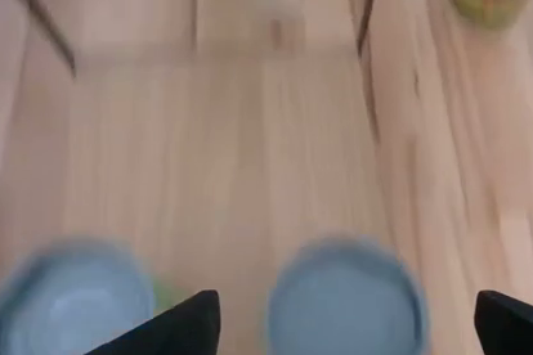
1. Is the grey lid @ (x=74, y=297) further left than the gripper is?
Yes
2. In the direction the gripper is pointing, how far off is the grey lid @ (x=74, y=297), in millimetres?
46
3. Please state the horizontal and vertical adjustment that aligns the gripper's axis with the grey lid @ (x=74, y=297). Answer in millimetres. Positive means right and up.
[-104, -24]
